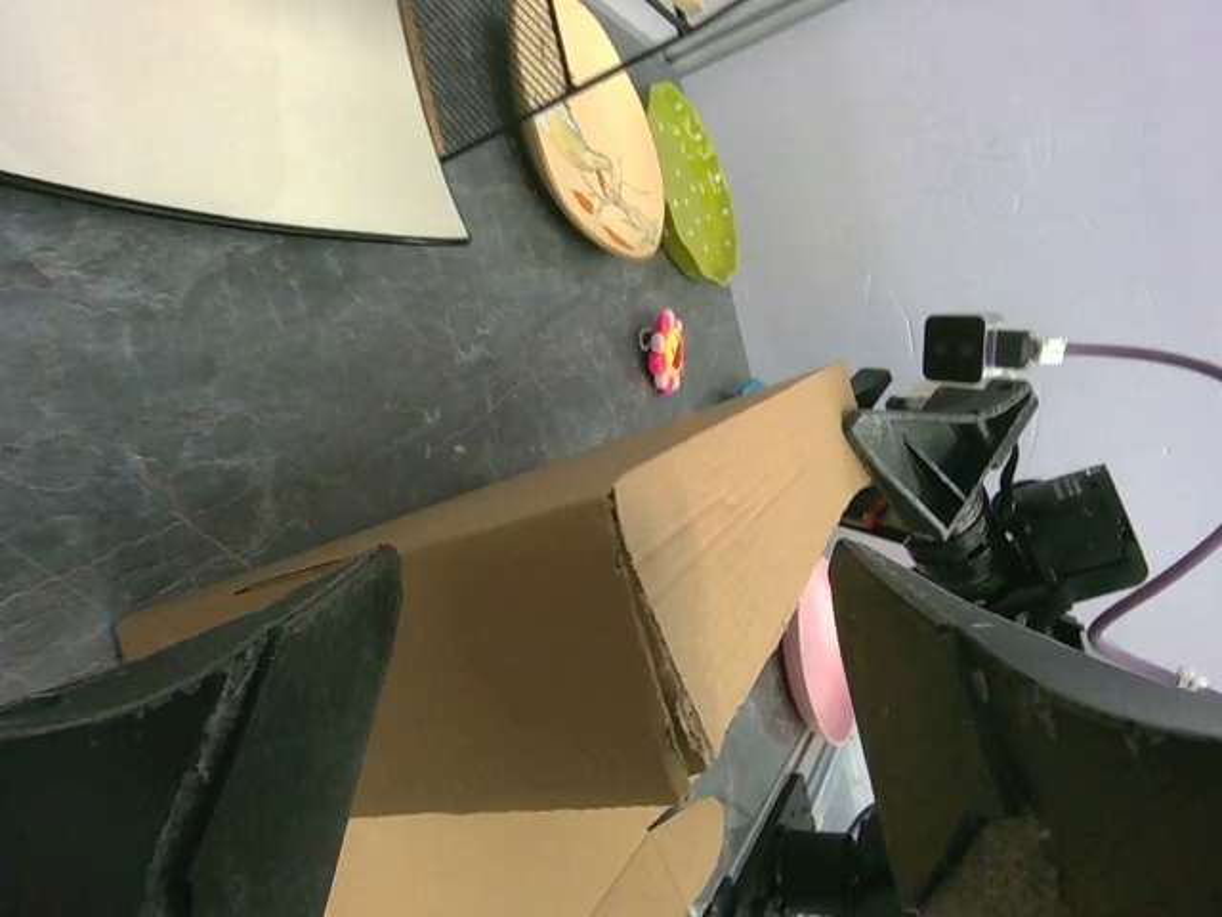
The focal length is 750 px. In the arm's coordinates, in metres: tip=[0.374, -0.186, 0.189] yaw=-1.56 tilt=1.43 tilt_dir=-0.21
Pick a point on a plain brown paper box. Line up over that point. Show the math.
Plain brown paper box: at (600, 600)
Going straight down, the gripper lands at: (613, 554)
Error right in the image ≈ -0.011 m
Error up in the image ≈ -0.012 m
Image right, in the arm's axes = (cos(yaw), sin(yaw)) = (cos(-1.56), sin(-1.56)) = (0.011, -1.000)
Image up, in the arm's axes = (-sin(yaw), cos(yaw)) = (1.000, 0.011)
Move = error right × image right + error up × image up = -0.011 × (0.011, -1.000) + (-0.012) × (1.000, 0.011) = (-0.012, 0.011) m
Target = tip + move = (0.374, -0.186) + (-0.012, 0.011) = (0.362, -0.175) m
Distance to move = √((-0.012)² + 0.011²) = 0.016 m
Lined up before the move (within 0.02 m)? 0.016 < 0.02, so yes
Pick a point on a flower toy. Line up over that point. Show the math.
Flower toy: at (663, 342)
Going straight down, the gripper lands at: (613, 554)
Error right in the image ≈ 0.311 m
Error up in the image ≈ 0.280 m
Image right, in the arm's axes = (cos(yaw), sin(yaw)) = (cos(-1.56), sin(-1.56)) = (0.011, -1.000)
Image up, in the arm's axes = (-sin(yaw), cos(yaw)) = (1.000, 0.011)
Move = error right × image right + error up × image up = 0.311 × (0.011, -1.000) + 0.280 × (1.000, 0.011) = (0.283, -0.308) m
Target = tip + move = (0.374, -0.186) + (0.283, -0.308) = (0.657, -0.494) m
Distance to move = √(0.283² + (-0.308)²) = 0.418 m
Lined up before the move (within 0.02 m)? 0.418 ≥ 0.02, so no
